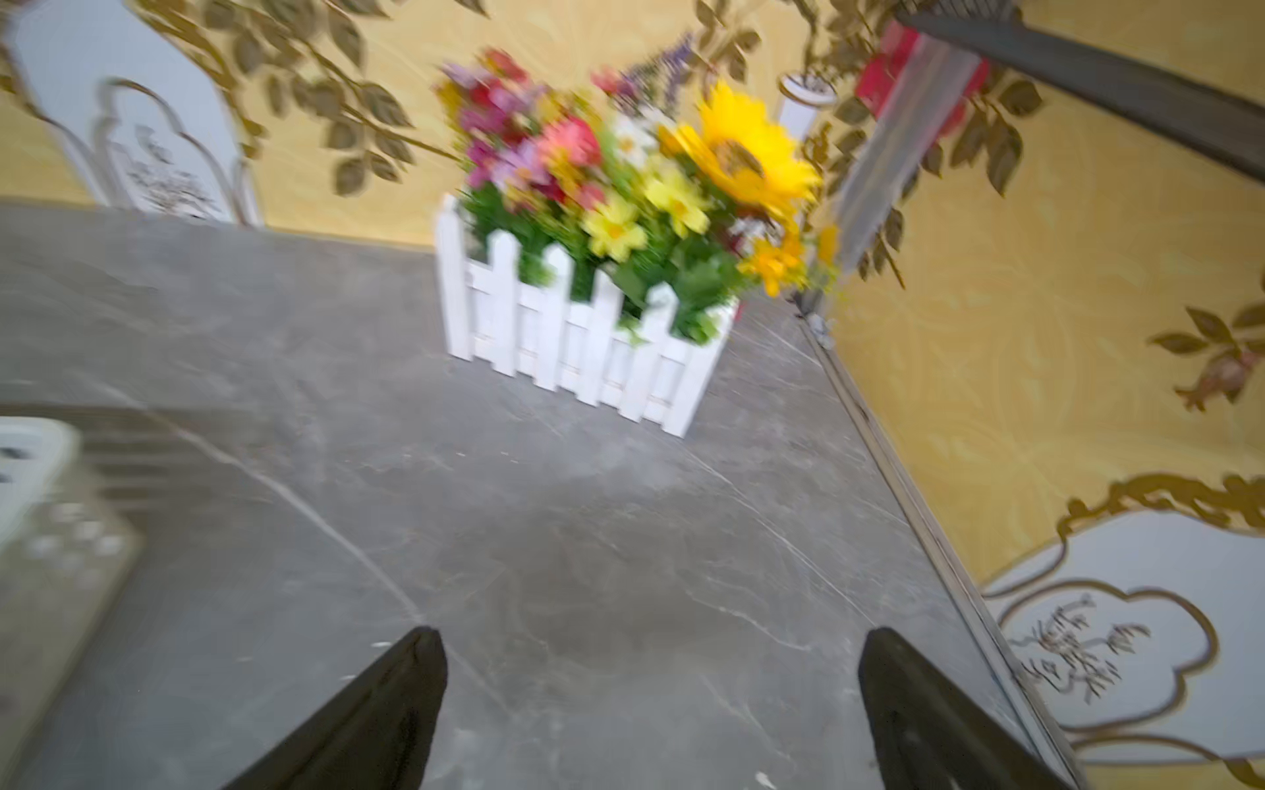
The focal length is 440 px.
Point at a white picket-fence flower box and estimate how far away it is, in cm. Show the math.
Location: (516, 324)
Opposite edges: (437, 270), (712, 371)
Apparent size = sqrt((712 - 437)**2 + (371 - 270)**2) = 293 px
Physical size ~ 20.7 cm
Distance = focal length * physical size / apparent size = 440 * 20.7 / 293 = 31.1 cm
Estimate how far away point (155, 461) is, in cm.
25.5
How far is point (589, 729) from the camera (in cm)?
22.8
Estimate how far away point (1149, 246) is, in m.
0.301
